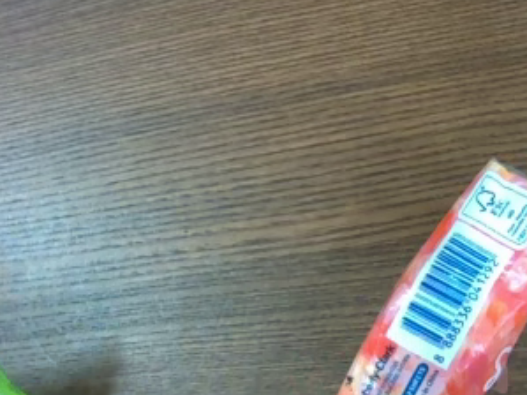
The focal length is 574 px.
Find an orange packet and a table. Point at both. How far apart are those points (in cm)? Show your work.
Orange packet: pixel (460, 316), depth ~ 12.7 cm
Table: pixel (136, 168), depth ~ 20.4 cm
Difference in the image plane ~ 11.0 cm
Depth difference = 20.4 - 12.7 = 7.7 cm
Straight-line distance = sqrt(difference in the image plane**2 + depth difference**2) = sqrt(11.0**2 + 7.7**2) = 13.4 cm
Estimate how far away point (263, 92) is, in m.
0.198
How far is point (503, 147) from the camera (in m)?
0.182
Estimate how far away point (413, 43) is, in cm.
19.0
